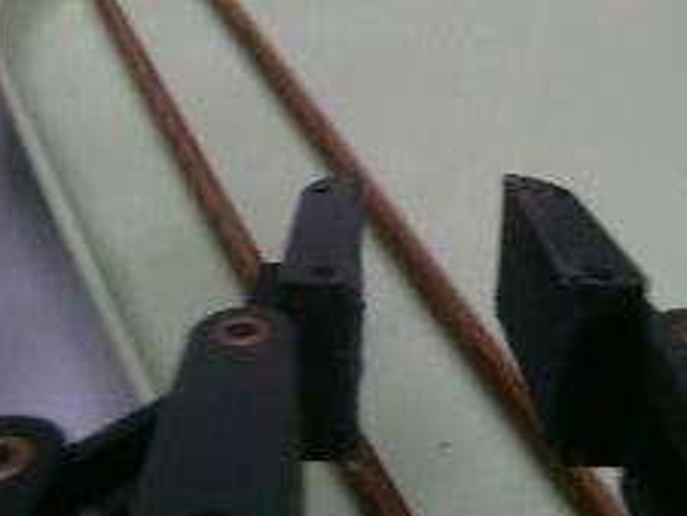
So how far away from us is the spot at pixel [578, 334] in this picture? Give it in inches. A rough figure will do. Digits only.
3
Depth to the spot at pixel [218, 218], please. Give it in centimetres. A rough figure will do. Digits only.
14
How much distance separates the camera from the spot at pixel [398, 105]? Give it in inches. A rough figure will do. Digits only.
6
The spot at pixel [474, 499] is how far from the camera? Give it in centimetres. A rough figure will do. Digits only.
12
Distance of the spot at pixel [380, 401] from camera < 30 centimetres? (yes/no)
yes
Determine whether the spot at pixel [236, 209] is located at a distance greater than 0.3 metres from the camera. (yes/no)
no
